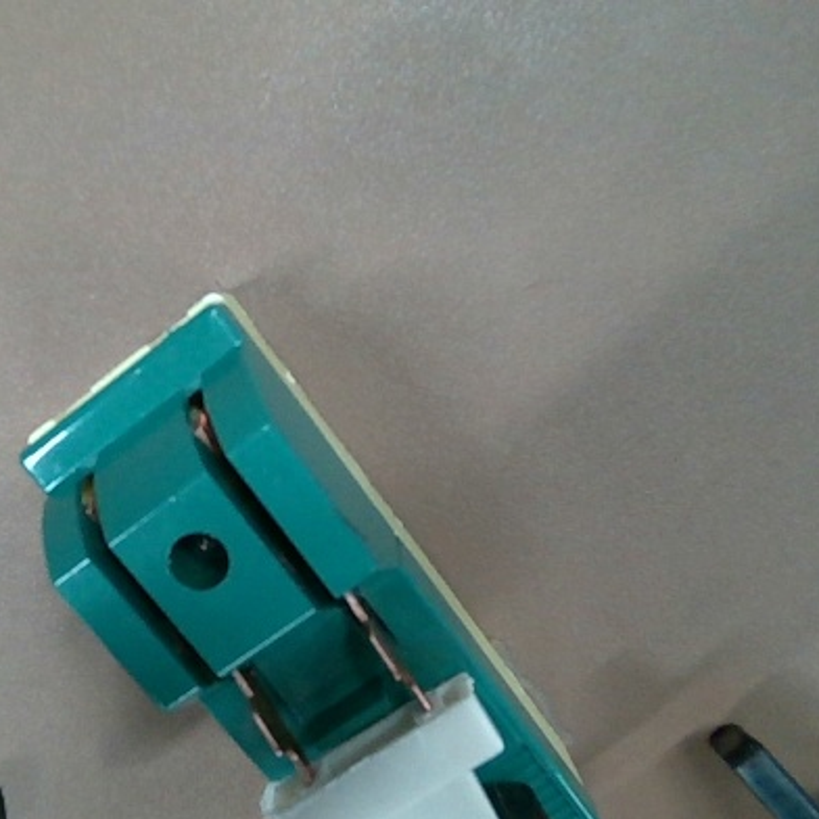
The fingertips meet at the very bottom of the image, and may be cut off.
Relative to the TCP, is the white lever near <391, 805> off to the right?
Yes
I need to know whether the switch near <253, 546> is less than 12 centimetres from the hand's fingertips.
Yes
